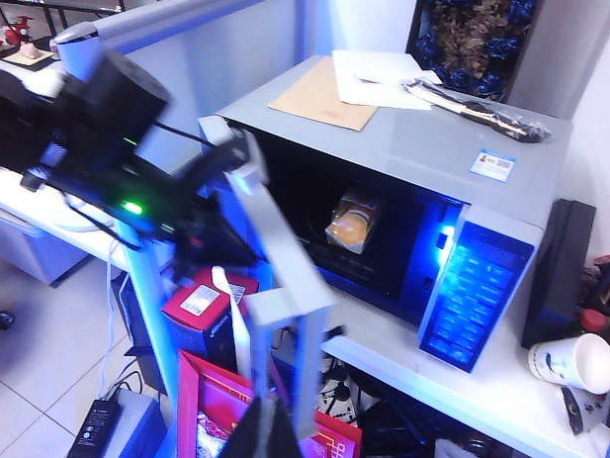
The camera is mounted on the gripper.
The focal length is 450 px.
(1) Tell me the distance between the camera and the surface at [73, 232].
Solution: 37.6 in.
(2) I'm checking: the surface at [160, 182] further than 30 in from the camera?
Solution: No.
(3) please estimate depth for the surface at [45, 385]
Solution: 58.2 in.
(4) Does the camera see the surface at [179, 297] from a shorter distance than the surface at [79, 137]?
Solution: No.
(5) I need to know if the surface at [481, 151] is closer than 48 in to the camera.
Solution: Yes.
